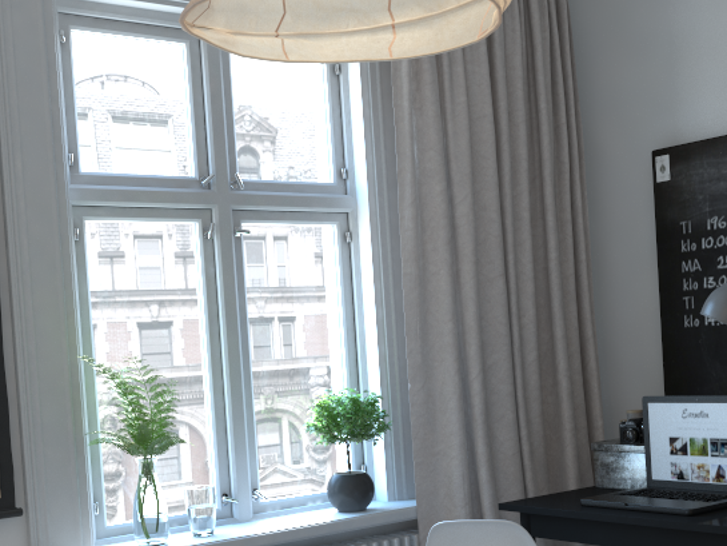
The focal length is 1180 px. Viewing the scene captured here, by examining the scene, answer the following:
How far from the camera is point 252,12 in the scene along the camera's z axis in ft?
4.12

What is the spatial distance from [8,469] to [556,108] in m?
2.26

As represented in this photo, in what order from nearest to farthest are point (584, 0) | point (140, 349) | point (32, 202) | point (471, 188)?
point (32, 202) → point (140, 349) → point (471, 188) → point (584, 0)

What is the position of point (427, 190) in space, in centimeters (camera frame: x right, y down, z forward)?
(21, -27, 394)

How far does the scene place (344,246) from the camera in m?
4.12

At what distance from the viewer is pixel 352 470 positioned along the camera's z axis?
13.3ft

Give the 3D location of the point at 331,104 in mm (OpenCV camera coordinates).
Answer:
(-105, -571, 4144)

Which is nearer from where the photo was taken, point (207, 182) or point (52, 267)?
point (52, 267)

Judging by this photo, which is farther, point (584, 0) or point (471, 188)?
point (584, 0)

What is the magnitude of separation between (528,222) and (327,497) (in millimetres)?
1185

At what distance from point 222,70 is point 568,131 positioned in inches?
50.3

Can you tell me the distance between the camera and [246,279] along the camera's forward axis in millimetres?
3921

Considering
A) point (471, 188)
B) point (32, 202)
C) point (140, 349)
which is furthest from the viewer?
point (471, 188)

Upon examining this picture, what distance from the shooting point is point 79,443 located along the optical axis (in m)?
3.41

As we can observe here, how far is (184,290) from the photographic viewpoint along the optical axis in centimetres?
379

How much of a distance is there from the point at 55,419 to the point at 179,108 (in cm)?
107

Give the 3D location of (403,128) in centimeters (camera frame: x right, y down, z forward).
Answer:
(13, -46, 390)

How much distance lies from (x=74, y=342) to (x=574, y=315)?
177 centimetres

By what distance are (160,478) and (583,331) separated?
5.23 feet

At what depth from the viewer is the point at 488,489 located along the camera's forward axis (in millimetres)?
3873

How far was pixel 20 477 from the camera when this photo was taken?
332cm

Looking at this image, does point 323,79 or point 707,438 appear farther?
point 323,79

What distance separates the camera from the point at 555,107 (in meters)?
4.32
